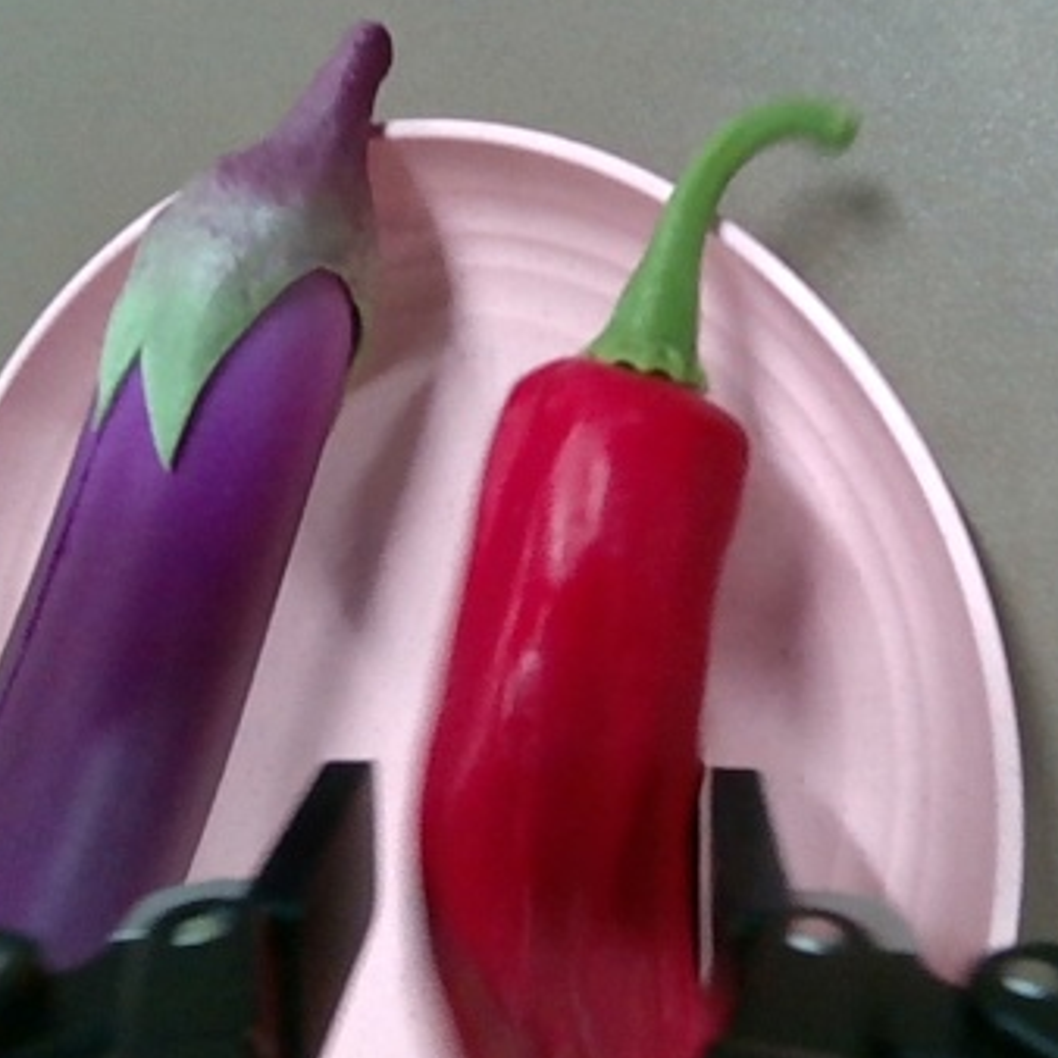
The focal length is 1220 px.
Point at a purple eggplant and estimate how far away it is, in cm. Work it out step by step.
Position in the image: (79, 796)
Edges: (70, 471), (291, 553)
Size in the image = sqrt((291 - 70)^2 + (553 - 471)^2) = 236 px
Physical size: about 3.4 cm
Depth = focal length * physical size / size in the image = 1220 * 3.4 / 236 = 17.6 cm
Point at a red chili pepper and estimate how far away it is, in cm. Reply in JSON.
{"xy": [564, 743], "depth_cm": 13.4}
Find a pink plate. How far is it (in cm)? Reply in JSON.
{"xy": [859, 687], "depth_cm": 17.3}
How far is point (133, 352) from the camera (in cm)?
17.3
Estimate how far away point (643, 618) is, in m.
0.14
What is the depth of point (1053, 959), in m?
0.11
